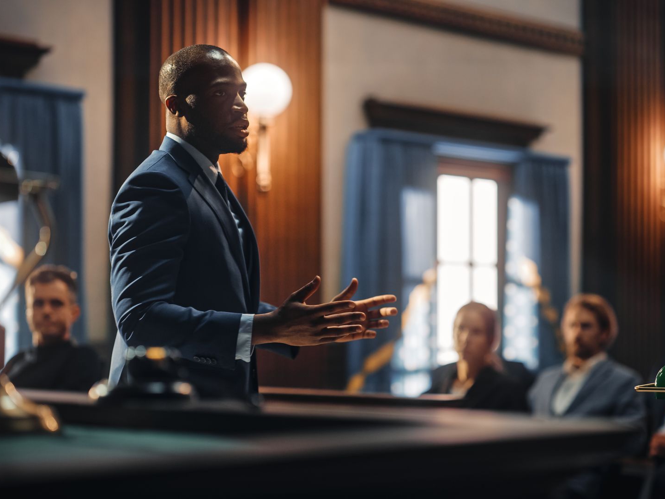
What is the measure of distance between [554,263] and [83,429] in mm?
5681

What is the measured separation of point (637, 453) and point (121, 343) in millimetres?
1964

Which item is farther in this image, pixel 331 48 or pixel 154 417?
pixel 331 48

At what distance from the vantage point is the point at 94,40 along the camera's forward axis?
486 centimetres

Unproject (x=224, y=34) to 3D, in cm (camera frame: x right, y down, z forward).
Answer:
(-60, -120, 517)

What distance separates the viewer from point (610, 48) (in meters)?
6.96

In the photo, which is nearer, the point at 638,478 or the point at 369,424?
the point at 369,424

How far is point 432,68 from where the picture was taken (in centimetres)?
623

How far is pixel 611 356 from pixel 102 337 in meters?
3.81

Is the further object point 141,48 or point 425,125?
point 425,125

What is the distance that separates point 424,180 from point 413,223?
295mm

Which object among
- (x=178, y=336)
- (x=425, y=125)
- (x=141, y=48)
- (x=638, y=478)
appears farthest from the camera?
(x=425, y=125)

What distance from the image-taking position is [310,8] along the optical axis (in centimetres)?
554

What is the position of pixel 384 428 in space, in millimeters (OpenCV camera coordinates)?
(58, 198, 1016)

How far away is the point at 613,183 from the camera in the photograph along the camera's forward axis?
6871mm

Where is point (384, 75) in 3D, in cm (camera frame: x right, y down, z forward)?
(34, -113, 598)

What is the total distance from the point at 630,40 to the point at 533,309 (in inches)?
89.5

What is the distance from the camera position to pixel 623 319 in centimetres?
688

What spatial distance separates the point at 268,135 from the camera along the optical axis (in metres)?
5.20

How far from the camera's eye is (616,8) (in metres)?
6.96

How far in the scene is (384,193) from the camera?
5.76 metres

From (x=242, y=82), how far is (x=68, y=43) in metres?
3.29

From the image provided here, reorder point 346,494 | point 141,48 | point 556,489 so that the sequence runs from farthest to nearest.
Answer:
point 141,48 → point 556,489 → point 346,494
